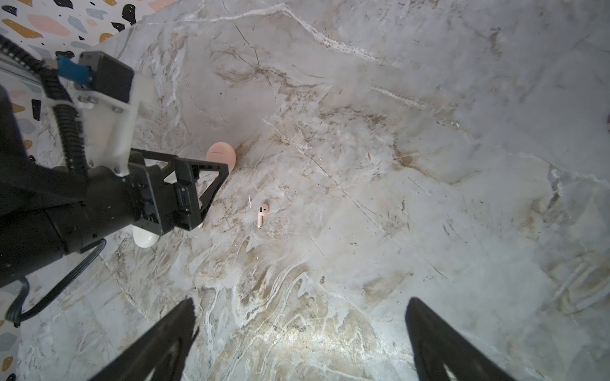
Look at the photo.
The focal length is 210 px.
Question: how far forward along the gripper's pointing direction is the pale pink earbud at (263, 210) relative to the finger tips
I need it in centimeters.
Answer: 19.3

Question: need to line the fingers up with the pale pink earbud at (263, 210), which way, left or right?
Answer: left

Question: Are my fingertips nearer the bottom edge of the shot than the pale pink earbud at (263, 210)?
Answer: yes

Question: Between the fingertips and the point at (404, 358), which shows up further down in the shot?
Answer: the point at (404, 358)

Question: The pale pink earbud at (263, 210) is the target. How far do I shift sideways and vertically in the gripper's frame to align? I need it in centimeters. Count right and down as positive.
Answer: (-4.8, 7.4)

